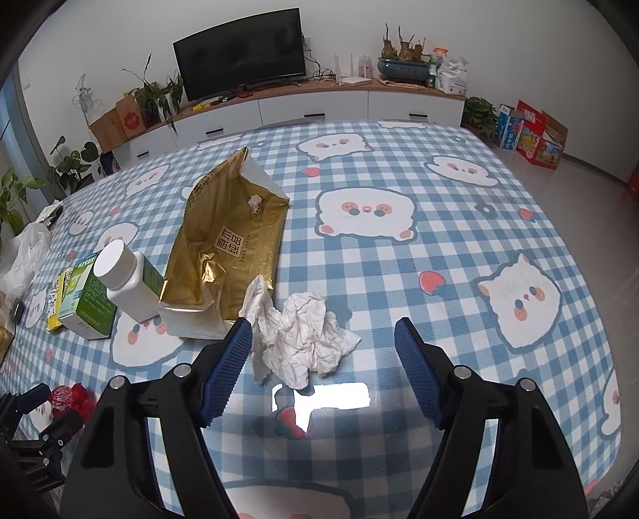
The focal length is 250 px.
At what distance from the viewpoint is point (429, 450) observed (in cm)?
11.0

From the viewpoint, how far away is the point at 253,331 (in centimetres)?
12.8

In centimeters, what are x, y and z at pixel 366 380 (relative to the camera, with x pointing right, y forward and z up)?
(2.6, 14.5, -7.8)

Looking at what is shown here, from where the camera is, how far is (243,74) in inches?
40.53

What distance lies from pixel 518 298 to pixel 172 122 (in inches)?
63.88

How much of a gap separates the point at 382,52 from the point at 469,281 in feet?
4.765

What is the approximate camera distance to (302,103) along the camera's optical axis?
3.582 ft

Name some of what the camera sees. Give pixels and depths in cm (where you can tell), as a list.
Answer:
- medicine box (86, 300)
- crumpled white tissue (304, 339): 14.1 cm
- pill bottle (128, 280): 14.4 cm
- gold bag (228, 244): 19.0 cm

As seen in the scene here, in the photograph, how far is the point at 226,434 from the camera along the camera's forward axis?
0.123 meters

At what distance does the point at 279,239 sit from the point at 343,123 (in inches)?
11.60

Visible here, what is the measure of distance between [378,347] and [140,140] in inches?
68.49

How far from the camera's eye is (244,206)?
0.702ft

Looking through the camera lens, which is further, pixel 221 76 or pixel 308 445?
pixel 221 76

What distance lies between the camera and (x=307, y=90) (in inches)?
40.83

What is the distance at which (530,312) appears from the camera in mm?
157

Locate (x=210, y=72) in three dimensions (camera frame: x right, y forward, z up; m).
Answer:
(-0.657, 0.979, 1.065)

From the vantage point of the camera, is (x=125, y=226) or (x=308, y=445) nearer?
(x=308, y=445)

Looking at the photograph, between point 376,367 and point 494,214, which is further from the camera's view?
point 494,214
